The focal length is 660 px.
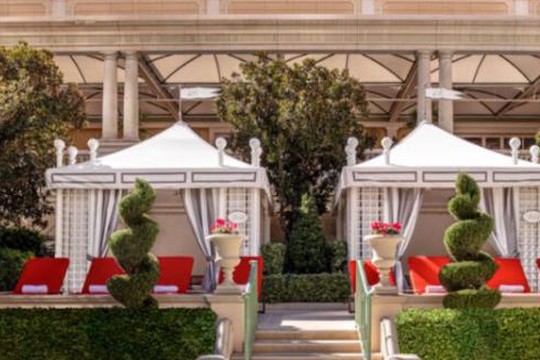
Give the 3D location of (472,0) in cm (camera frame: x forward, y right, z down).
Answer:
(2561, 764, -671)

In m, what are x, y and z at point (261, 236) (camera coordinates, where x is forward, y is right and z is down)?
(14.68, -0.20, 1.27)

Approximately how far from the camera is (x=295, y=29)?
2086cm

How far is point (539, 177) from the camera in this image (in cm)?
1243

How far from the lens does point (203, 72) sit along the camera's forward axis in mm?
25402

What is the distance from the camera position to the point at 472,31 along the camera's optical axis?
2065 cm

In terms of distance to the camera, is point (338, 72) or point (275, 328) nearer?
point (275, 328)

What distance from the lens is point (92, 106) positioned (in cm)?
2905

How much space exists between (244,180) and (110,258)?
283cm

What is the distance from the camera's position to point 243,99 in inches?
733

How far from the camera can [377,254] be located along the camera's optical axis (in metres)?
8.75

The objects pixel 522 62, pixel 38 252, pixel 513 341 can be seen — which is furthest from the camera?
pixel 522 62

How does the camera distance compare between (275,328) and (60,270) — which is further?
(60,270)

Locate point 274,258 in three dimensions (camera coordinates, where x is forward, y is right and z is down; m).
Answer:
(14.53, 0.10, 1.74)

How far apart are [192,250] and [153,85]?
34.5 feet

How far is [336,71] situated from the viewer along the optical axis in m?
19.4

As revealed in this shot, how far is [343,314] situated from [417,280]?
1667mm

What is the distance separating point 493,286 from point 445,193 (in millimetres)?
5655

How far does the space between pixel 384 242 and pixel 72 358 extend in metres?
4.17

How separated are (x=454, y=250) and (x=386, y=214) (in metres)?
4.04

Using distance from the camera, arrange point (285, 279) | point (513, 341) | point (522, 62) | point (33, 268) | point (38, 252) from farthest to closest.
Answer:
point (522, 62)
point (38, 252)
point (285, 279)
point (33, 268)
point (513, 341)

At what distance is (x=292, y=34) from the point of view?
20845 mm

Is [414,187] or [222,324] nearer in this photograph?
[222,324]
